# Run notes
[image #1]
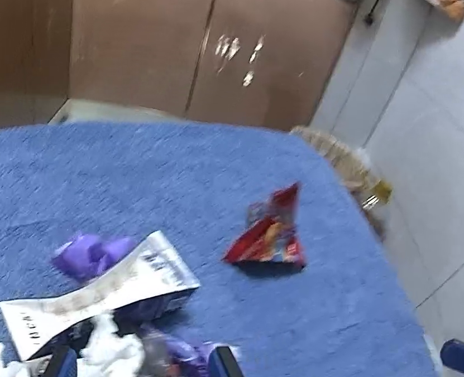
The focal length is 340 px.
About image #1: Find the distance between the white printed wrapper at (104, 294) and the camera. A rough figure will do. around 19 cm
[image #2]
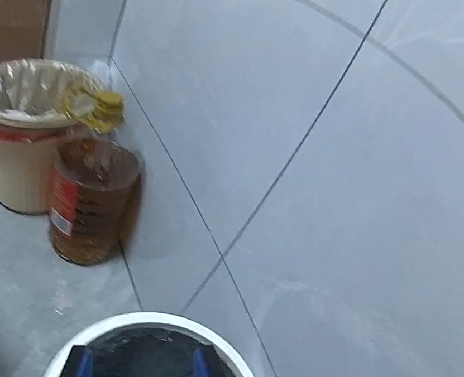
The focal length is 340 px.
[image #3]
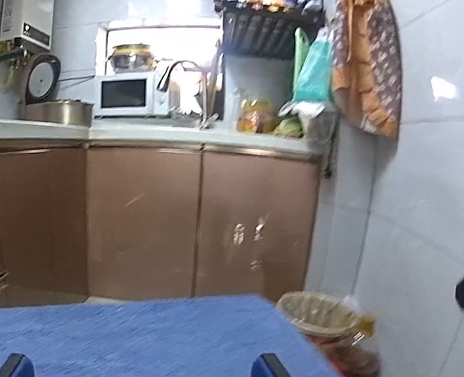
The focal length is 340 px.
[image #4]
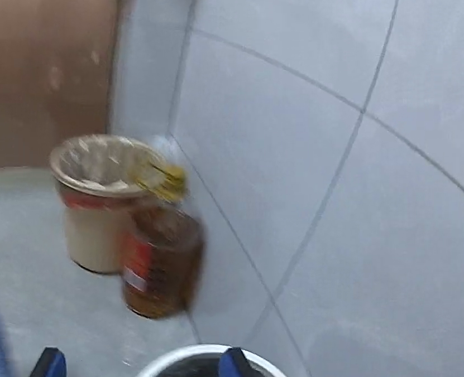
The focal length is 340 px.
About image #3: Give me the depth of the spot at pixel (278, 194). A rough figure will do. around 131 cm
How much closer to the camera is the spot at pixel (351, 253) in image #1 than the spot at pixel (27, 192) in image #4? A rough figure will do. 62 cm
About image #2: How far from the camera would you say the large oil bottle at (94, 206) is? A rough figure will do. around 55 cm
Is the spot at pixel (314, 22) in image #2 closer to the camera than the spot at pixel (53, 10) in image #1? yep
